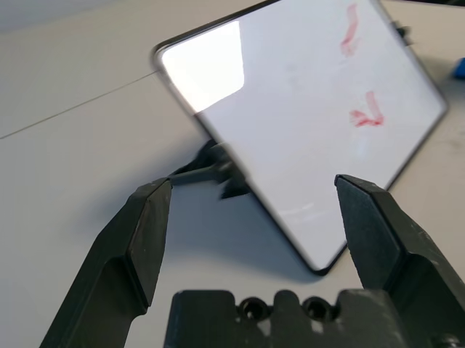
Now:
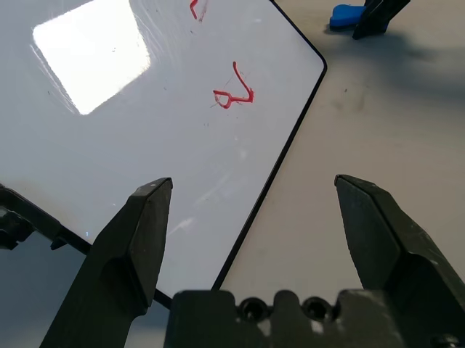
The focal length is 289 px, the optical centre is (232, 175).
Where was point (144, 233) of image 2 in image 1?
on the gripper
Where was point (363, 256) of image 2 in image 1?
on the gripper
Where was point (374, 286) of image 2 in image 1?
on the gripper
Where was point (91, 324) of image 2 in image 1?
on the gripper
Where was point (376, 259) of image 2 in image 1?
on the gripper
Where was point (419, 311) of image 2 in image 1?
on the gripper
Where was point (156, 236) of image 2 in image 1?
on the gripper
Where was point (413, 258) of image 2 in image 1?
on the gripper
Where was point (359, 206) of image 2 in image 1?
on the gripper
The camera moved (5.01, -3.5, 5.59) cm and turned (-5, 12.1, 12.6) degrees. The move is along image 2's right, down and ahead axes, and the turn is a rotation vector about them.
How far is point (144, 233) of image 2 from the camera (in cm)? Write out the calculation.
Match in image 1: it moves with the camera, so can't triangulate
Depth ≈ 8.7 cm
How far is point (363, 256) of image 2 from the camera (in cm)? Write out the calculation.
Match in image 1: it moves with the camera, so can't triangulate
Depth ≈ 9.6 cm
